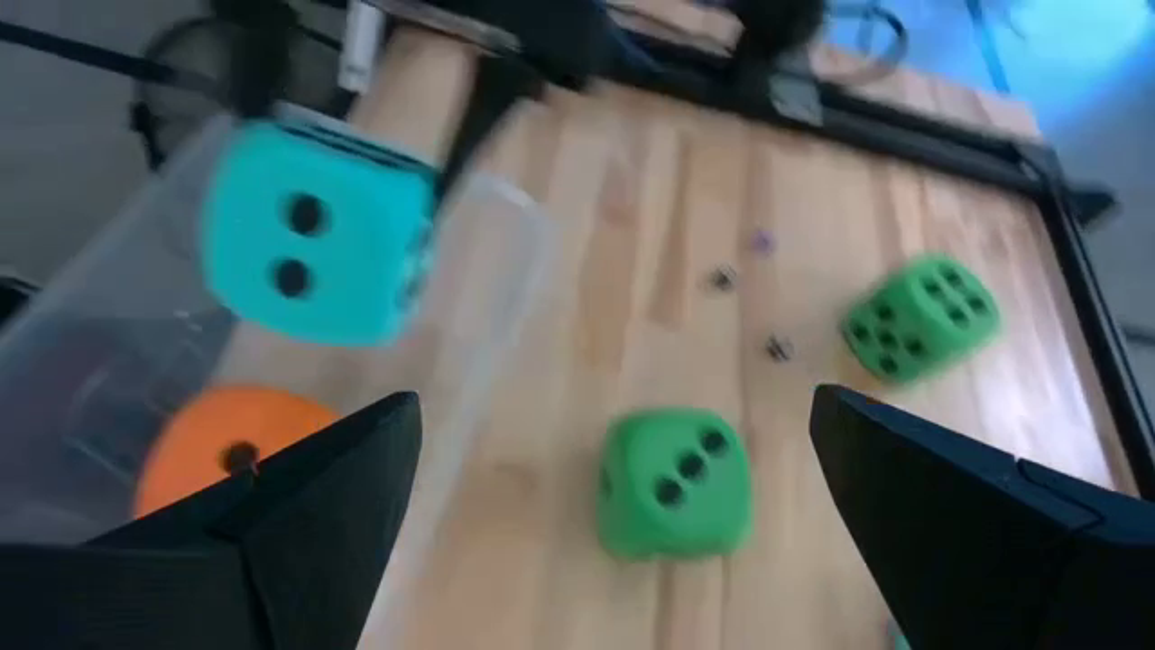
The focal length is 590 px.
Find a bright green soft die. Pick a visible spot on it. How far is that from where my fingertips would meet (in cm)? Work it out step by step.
Where the fingertips would meet: at (631, 422), depth: about 10.9 cm
Bright green soft die: at (675, 466), depth: about 33.6 cm
Forward = object depth - fingertip depth = 33.6 - 10.9 = 22.7 cm
Right of the fingertips: about 4.7 cm
Down from the fingertips: about 6.4 cm
Distance = sqrt(forward^2 + right^2 + down^2) = sqrt(22.7^2 + 4.7^2 + 6.4^2) = 24.0 cm
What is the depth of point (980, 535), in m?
0.07
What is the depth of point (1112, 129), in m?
2.49
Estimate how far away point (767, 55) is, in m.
0.58
